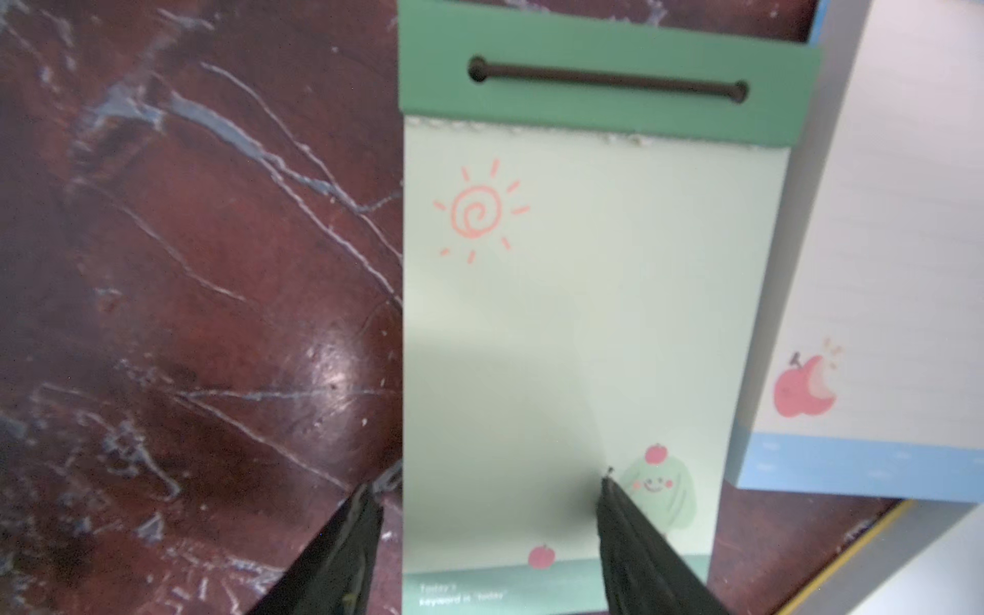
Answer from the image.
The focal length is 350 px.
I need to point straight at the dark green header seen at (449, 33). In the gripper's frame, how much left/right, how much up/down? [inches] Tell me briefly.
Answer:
The gripper should go 0.3 inches left and 4.0 inches up.
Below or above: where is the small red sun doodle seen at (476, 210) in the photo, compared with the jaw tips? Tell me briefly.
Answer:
The small red sun doodle seen at (476, 210) appears above the jaw tips in the photo.
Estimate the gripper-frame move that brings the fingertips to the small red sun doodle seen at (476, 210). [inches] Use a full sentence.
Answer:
The gripper-frame move from the fingertips to the small red sun doodle seen at (476, 210) is 0.1 inches left, 2.8 inches up and 0.6 inches forward.
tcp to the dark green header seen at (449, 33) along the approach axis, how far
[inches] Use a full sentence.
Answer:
Along the tool axis, the dark green header sits beyond the tool tip by 0.8 inches.
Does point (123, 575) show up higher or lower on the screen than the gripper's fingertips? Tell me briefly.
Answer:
In the image, point (123, 575) appears lower than the gripper's fingertips.
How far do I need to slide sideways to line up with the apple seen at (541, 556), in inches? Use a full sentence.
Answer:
Taken left-right from the claw, the apple seen at (541, 556) is located 0.6 inches right.
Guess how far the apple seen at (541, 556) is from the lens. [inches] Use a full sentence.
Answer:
The image puts the apple seen at (541, 556) at a depth of 3.9 inches.
